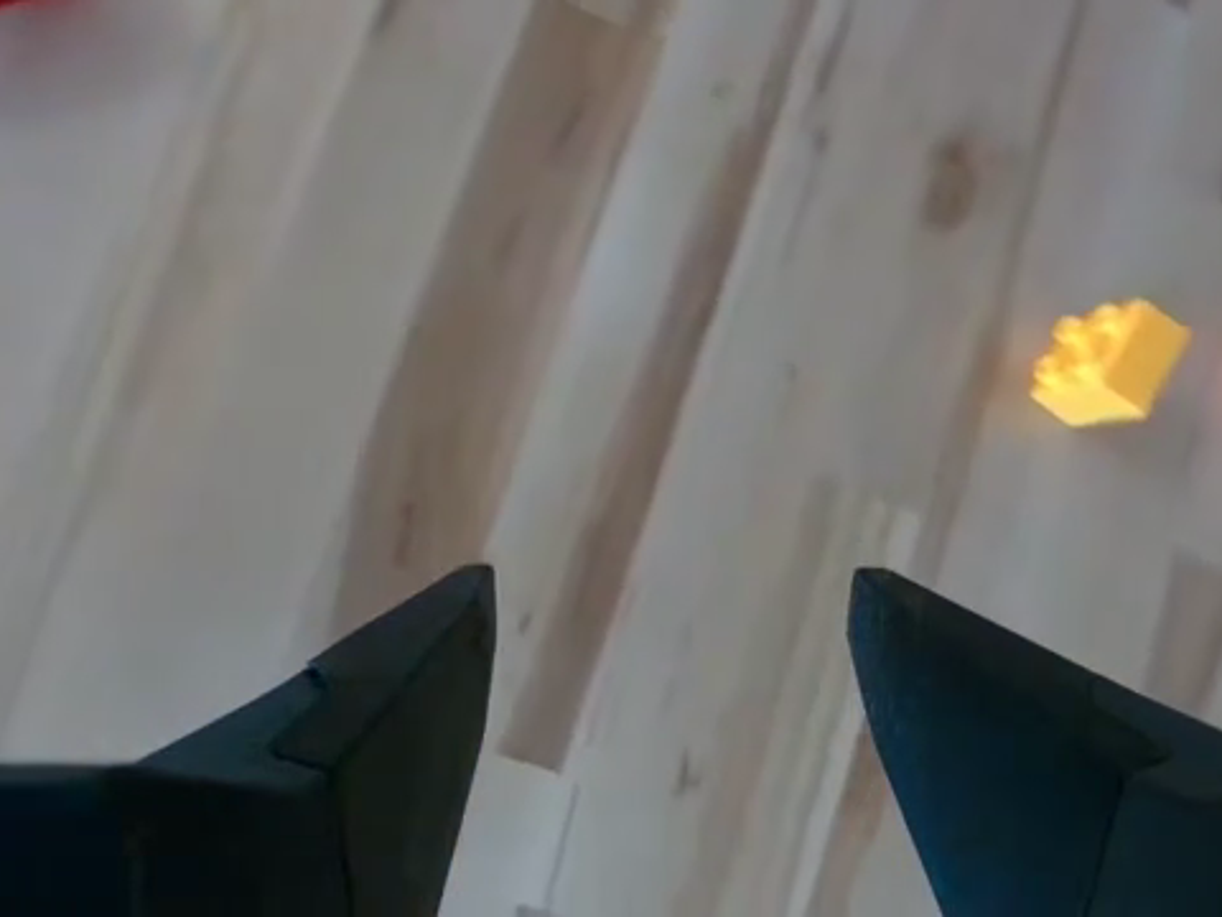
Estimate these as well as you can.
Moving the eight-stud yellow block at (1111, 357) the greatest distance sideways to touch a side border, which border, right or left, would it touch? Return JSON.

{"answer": "left"}

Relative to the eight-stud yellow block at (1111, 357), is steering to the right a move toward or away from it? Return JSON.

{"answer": "toward"}

